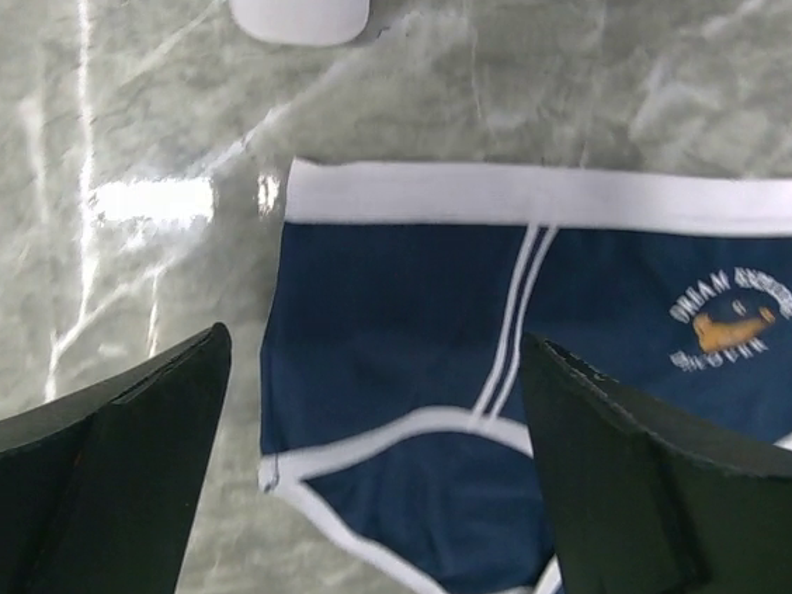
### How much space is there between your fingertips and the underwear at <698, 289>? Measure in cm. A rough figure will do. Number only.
10

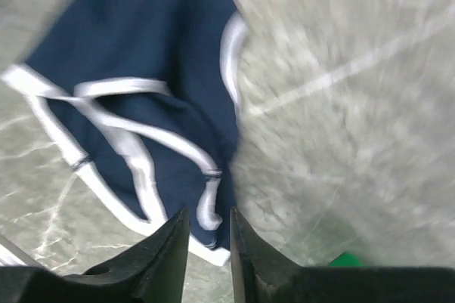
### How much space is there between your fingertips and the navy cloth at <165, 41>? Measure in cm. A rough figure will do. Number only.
12

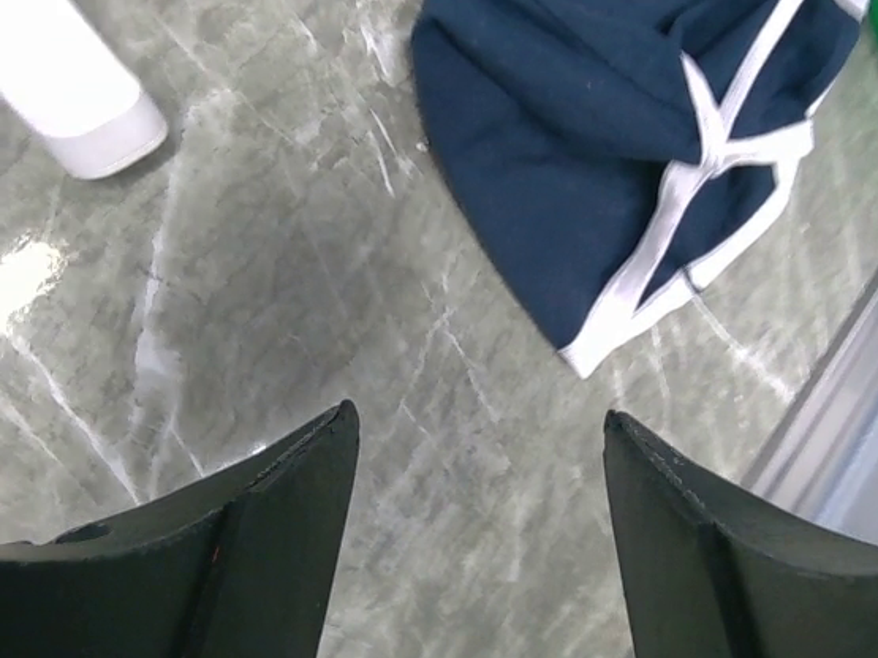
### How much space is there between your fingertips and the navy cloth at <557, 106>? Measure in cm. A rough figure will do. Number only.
14

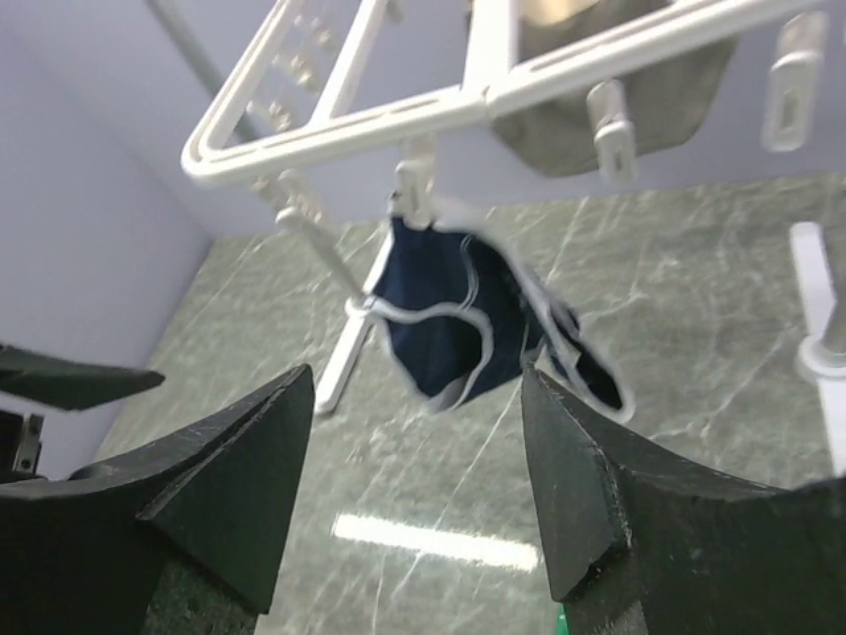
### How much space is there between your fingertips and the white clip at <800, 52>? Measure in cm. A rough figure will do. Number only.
21

